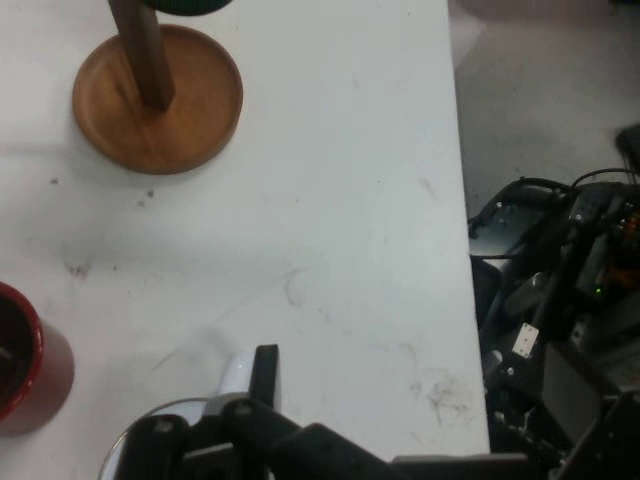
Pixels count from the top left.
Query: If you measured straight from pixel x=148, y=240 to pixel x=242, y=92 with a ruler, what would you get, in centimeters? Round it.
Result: 16 cm.
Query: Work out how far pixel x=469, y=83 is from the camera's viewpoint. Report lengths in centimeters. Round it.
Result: 130 cm.
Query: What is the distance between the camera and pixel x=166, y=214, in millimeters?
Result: 525 mm.
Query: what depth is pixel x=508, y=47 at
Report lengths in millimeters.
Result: 1342 mm.
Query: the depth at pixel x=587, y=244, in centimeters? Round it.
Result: 83 cm.
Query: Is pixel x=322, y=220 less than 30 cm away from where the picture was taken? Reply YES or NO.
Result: NO.
